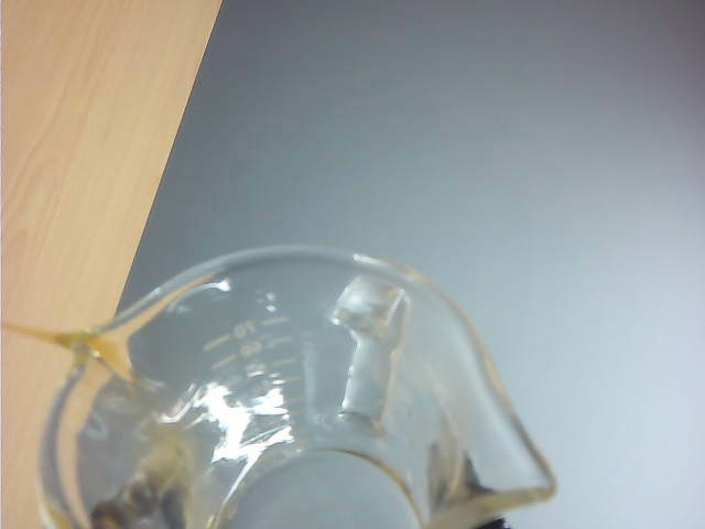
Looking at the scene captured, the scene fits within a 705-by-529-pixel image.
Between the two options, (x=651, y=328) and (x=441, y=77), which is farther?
(x=441, y=77)

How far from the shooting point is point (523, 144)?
651 millimetres

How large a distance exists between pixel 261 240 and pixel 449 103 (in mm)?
306

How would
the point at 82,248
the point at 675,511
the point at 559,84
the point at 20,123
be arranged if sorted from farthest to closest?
the point at 559,84 → the point at 675,511 → the point at 82,248 → the point at 20,123

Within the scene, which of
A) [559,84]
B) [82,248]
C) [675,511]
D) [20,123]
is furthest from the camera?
[559,84]

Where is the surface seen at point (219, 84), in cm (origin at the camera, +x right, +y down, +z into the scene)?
(-18.5, -23.7, 66.8)

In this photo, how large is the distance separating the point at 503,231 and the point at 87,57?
0.48 m

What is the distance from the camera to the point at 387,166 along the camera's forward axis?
64.0 cm

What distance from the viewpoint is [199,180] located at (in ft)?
2.09

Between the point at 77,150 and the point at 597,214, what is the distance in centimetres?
58.4

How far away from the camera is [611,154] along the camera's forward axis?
0.65m

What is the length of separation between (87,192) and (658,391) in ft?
2.17

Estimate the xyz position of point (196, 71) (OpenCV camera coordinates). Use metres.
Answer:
(-0.215, -0.254, 0.667)

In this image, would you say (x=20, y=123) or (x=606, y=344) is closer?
(x=20, y=123)

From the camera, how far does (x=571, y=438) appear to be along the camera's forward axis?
0.58 m

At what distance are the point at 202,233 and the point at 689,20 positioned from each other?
2.371 ft

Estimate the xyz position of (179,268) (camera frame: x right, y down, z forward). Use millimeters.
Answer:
(-219, 7, 611)

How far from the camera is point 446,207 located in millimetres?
630

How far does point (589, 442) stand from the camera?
57.6 cm

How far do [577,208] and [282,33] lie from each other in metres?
0.45

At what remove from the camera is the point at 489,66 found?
677 millimetres

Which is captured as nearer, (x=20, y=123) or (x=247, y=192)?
(x=20, y=123)

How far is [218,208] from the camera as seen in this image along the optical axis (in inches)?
24.73
